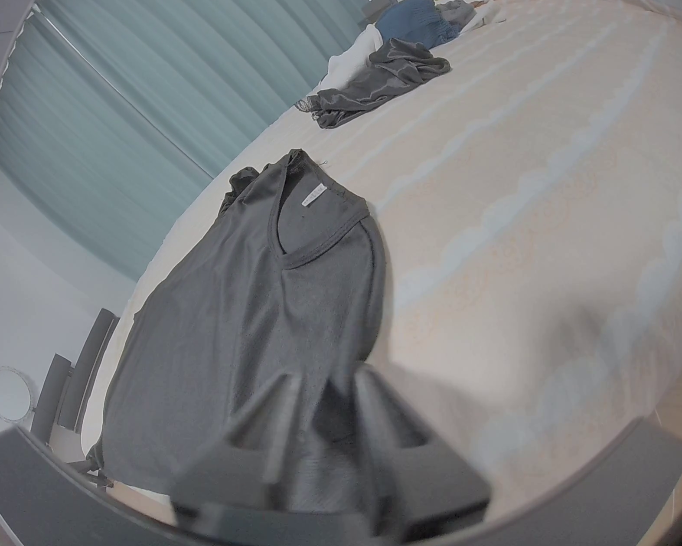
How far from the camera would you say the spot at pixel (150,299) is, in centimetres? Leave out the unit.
42.9
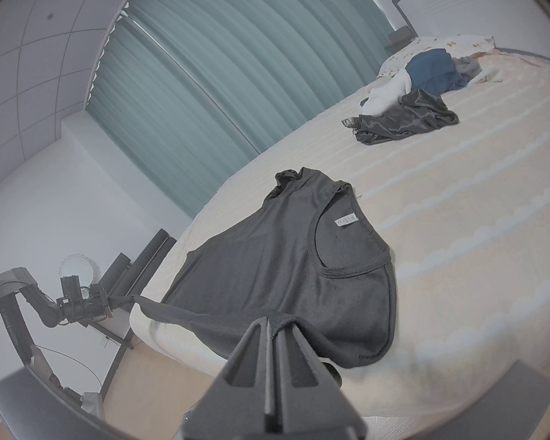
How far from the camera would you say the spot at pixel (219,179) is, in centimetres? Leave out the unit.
214.2
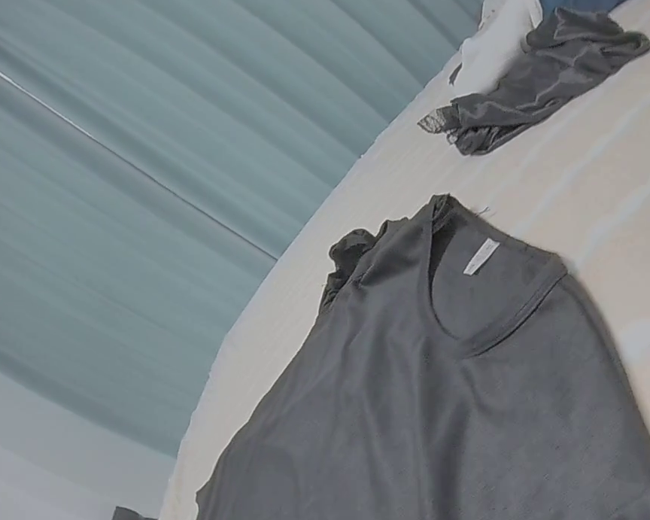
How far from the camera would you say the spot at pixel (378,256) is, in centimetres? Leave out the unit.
41.9
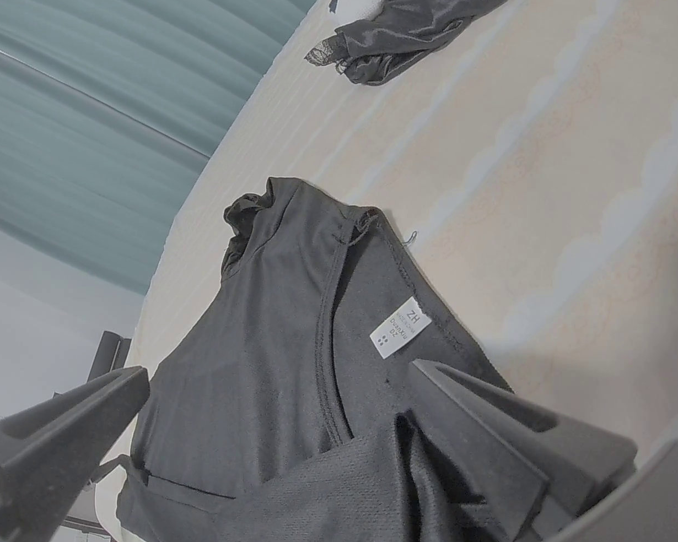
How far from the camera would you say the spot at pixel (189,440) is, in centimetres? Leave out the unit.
27.1
